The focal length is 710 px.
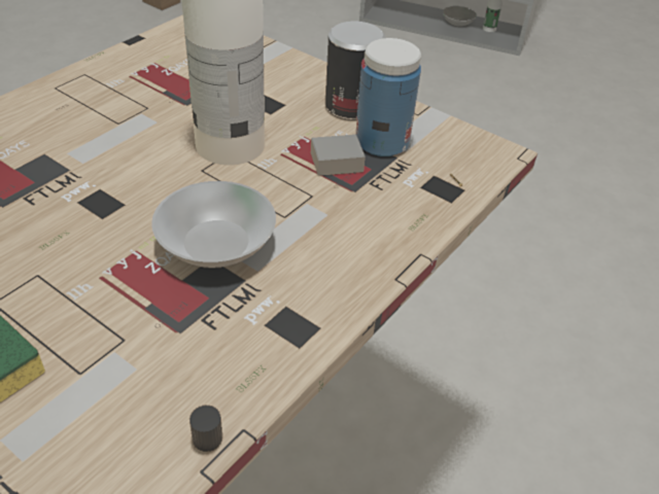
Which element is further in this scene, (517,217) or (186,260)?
(517,217)

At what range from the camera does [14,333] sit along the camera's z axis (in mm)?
628

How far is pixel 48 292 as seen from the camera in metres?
0.706

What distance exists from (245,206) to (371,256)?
0.151 metres

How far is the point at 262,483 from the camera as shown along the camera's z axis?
1.305 metres

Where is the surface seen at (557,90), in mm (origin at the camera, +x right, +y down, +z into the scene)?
(771, -531, 2392)

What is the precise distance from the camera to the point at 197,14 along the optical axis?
0.745 meters

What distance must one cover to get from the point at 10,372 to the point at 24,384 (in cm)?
2.5

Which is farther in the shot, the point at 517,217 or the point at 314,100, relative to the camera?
the point at 517,217

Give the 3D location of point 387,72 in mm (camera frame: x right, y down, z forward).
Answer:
(67, -201, 817)

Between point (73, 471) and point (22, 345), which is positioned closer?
point (73, 471)

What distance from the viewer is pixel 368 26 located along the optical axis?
922 mm

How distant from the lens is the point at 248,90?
81.2 cm

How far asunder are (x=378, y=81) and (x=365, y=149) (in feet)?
0.331

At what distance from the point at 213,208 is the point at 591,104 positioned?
1.884 meters

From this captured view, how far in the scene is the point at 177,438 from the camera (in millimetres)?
594

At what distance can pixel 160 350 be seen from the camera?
661 millimetres

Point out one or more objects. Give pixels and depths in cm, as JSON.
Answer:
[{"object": "jar", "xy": [387, 96], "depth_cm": 83.5}, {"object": "bowl", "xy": [213, 222], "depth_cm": 78.8}, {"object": "block", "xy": [337, 154], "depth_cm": 85.7}, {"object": "cap", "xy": [206, 428], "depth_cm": 56.8}]
